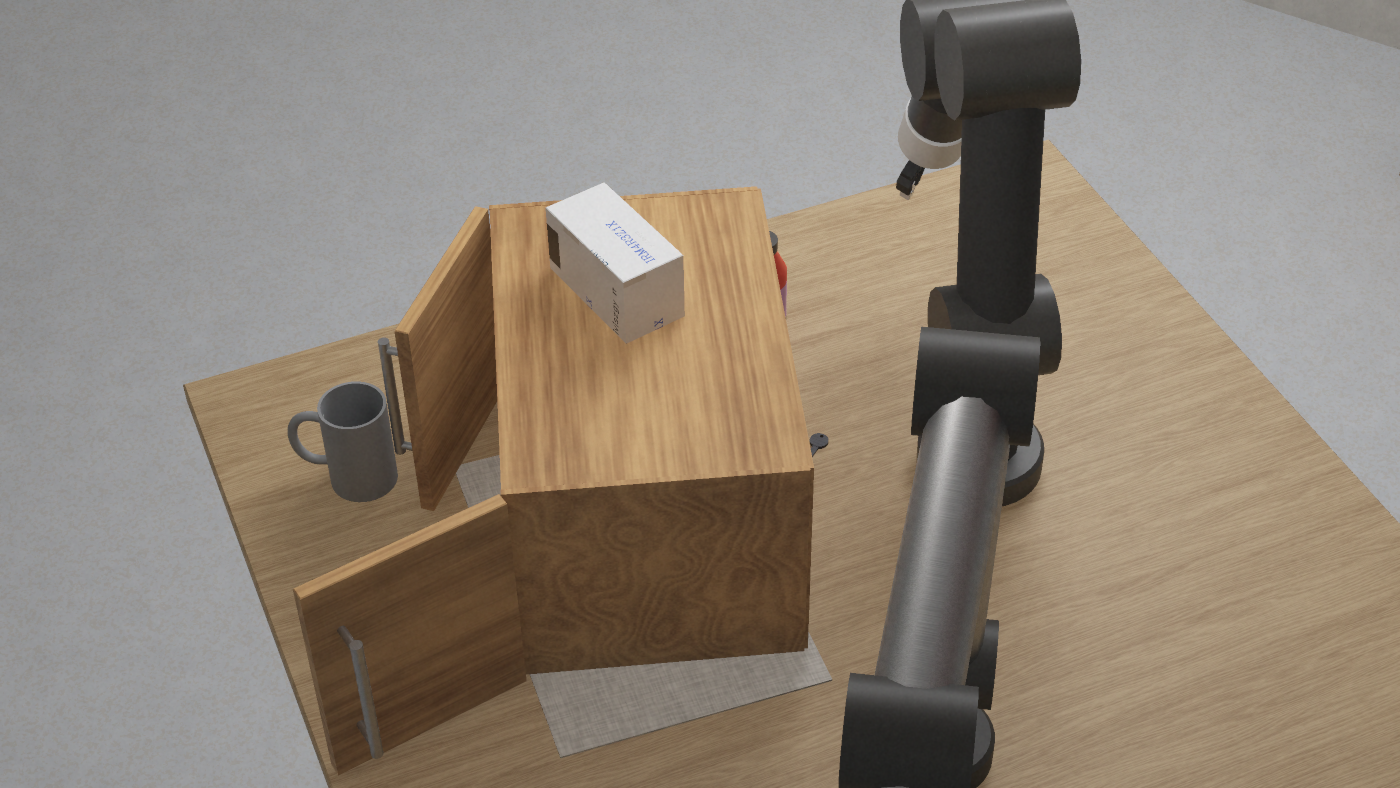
- the spot at pixel [150, 492] depth beyond the mug at [352, 441]: 1.21 m
- the box at [616, 262] distance from lens: 1.89 m
- the spot at pixel [472, 331]/the spot at pixel [304, 622] closer to camera: the spot at pixel [304, 622]
- relative depth the spot at pixel [1328, 34] wrt the key at [818, 442]: 1.96 m
- the spot at pixel [975, 15] depth from viewpoint: 1.82 m
- true distance the key at [818, 442] to the box at [616, 262]: 0.38 m
- depth reading for the spot at pixel [767, 432]: 1.84 m
- d(the mug at [352, 441], the spot at pixel [767, 432]): 0.45 m
